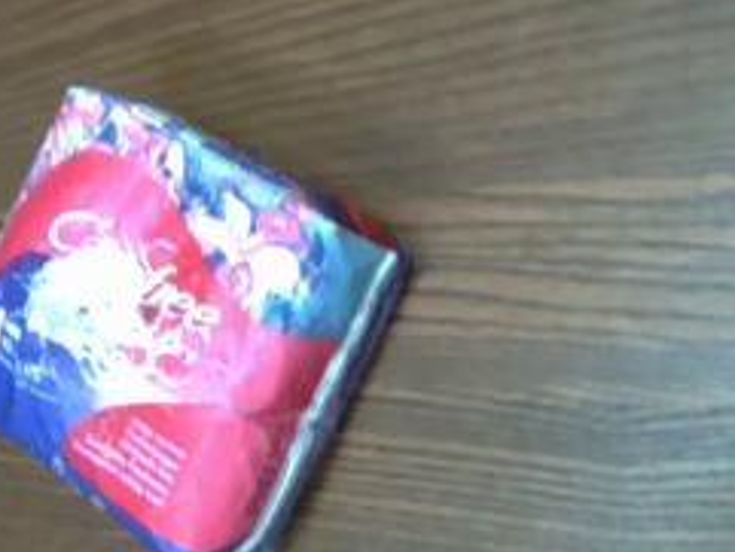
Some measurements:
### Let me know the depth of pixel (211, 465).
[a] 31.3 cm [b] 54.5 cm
[a]

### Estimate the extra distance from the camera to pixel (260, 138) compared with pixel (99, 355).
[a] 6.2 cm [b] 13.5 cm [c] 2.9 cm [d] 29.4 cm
[a]

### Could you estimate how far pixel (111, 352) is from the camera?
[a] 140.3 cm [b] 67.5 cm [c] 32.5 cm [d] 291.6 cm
[c]

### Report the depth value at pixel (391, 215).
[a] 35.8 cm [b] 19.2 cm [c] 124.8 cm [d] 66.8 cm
[a]

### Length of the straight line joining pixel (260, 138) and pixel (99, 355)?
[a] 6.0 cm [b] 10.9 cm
[b]

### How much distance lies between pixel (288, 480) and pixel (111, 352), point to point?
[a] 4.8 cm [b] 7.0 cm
[b]

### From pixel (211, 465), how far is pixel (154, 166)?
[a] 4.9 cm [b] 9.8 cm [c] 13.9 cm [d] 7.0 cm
[b]

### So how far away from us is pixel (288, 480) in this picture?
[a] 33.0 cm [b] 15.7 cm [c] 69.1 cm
[a]

